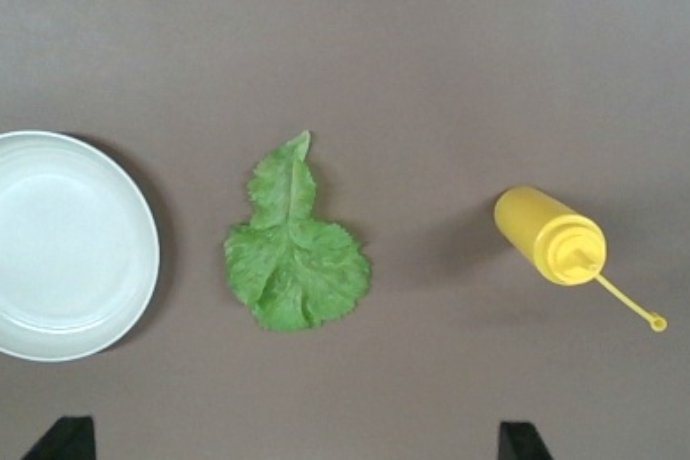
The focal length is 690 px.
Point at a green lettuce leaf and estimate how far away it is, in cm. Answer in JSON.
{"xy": [298, 269], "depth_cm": 58.0}
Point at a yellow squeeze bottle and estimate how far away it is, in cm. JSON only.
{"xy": [559, 238], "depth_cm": 43.8}
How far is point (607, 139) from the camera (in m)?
0.572
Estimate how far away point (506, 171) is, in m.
0.578
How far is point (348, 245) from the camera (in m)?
0.571
